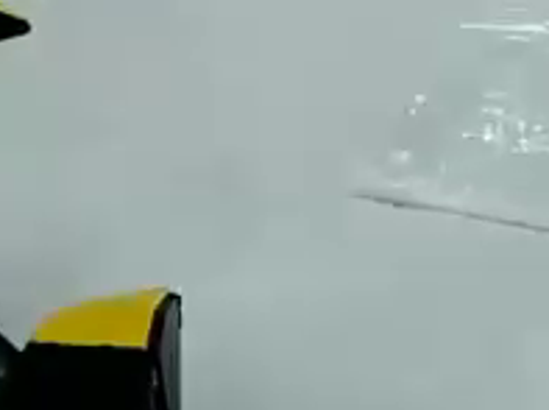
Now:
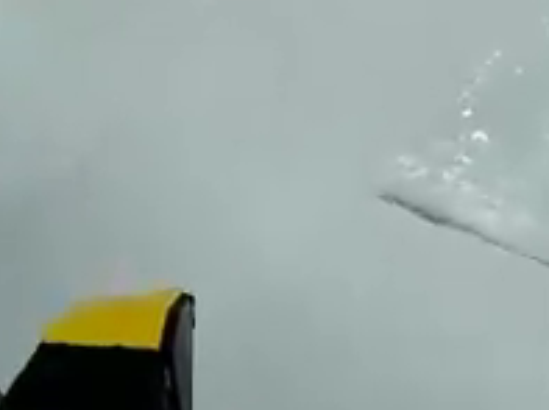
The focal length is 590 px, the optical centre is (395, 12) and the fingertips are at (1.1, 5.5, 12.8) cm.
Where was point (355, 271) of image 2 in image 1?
[352, 250]
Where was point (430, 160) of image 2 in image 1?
[391, 165]
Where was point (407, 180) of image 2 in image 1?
[374, 182]
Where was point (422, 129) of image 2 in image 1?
[378, 144]
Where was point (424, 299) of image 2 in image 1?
[411, 260]
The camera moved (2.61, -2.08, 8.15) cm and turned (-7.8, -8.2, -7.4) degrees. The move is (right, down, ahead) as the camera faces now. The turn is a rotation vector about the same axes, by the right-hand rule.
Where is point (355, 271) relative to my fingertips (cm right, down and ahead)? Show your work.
In image 1: (352, 250)
Lens distortion: noticeable, but triangulation still works here
With the camera's turn undone = (352, 250) rotated by (7.8, 8.2, 7.4) degrees = (413, 159)
Disparity in y = 159 - 271 = -112 px
Pixels from centre = 159 - 12 = 147 px
Depth = (focal length * move down - pixels from centre * move ahead) / disparity = (590 * (-2.08) - 147 * 8.15) / (-112) = (-1227.2 - 1198.05) / (-112) = -2425.25 / (-112) = 21.7 cm
Right of the camera: about -1.6 cm
Down from the camera: about 10.2 cm
Offset = (right, down, depth) - fingertips = (-1.6, 10.2, 21.7) - (1.1, 5.5, 12.8) = (-2.7, 4.7, 8.9) cm
Is that point where the fingertips would close? no
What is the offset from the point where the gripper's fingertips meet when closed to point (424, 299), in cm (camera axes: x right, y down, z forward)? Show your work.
In image 1: (411, 260)
Lens distortion: noticeable, but triangulation still works here
With the camera's turn undone = (411, 260) rotated by (7.8, 8.2, 7.4) degrees = (467, 177)
Disparity in y = 177 - 299 = -122 px
Pixels from centre = 177 - 12 = 165 px
Depth = (focal length * move down - pixels from centre * move ahead) / disparity = (590 * (-2.08) - 165 * 8.15) / (-122) = (-1227.2 - 1344.75) / (-122) = -2571.95 / (-122) = 21.1 cm
Right of the camera: about 1.2 cm
Down from the camera: about 11.2 cm
Offset = (right, down, depth) - fingertips = (1.2, 11.2, 21.1) - (1.1, 5.5, 12.8) = (0.1, 5.7, 8.3) cm
Is that point where the fingertips would close? no
